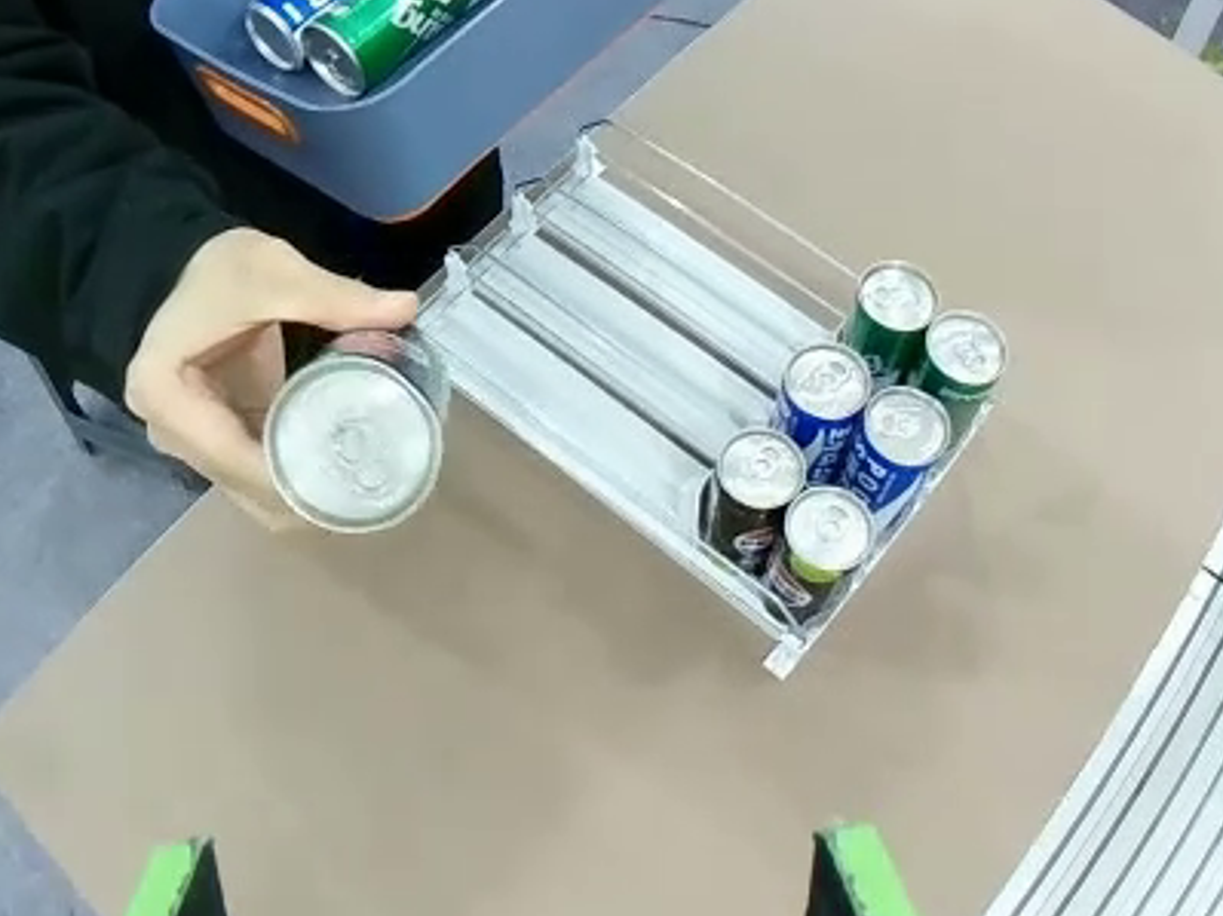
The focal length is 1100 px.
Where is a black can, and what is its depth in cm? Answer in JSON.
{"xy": [755, 479], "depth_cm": 61.9}
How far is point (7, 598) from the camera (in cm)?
171.4
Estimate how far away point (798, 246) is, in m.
0.824
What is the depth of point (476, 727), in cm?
70.1
